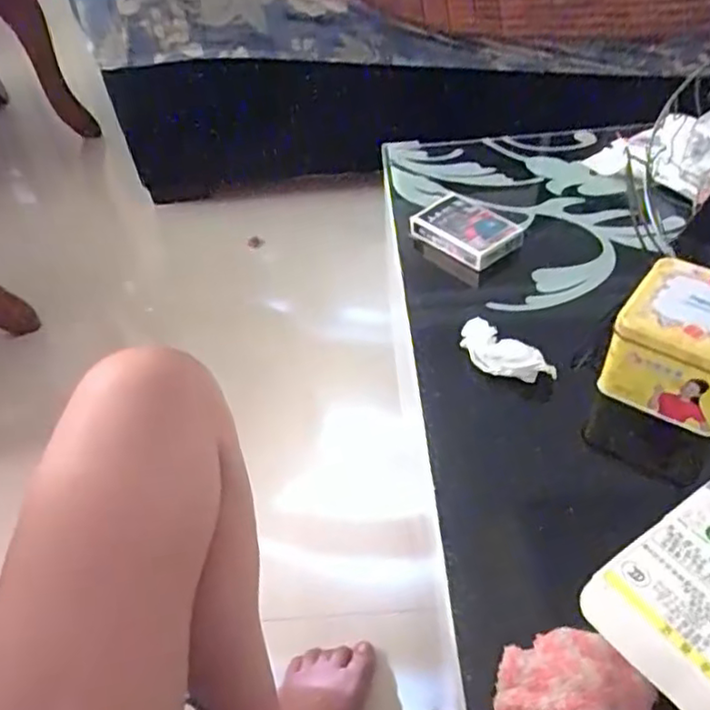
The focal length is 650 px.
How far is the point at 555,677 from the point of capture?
0.319 metres

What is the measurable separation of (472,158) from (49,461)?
0.536 m

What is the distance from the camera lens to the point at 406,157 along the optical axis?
751 millimetres

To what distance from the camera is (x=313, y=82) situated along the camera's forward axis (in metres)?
1.162

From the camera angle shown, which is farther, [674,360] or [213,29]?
[213,29]

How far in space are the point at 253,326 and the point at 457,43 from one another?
0.587 metres

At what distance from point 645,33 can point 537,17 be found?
6.87 inches

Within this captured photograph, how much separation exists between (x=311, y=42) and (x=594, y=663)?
3.336 ft

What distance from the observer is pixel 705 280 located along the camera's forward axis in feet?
1.533

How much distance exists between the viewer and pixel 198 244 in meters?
1.658

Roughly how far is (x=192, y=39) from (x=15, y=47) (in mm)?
471

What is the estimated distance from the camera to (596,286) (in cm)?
58.0

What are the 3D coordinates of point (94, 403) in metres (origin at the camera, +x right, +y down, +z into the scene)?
(-0.188, 0.035, 0.468)

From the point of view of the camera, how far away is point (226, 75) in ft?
3.775

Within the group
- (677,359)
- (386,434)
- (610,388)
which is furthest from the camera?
(386,434)

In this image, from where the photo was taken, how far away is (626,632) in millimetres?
312

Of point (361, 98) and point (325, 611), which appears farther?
point (361, 98)

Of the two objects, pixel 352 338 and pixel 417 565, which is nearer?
pixel 417 565

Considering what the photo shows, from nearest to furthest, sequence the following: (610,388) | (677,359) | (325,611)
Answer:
1. (677,359)
2. (610,388)
3. (325,611)

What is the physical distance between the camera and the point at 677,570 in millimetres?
323

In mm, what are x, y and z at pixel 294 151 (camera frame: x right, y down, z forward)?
(-121, -401, 1325)

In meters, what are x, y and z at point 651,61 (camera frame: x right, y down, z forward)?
(0.490, -0.483, 1.117)

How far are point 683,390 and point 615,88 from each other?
893mm
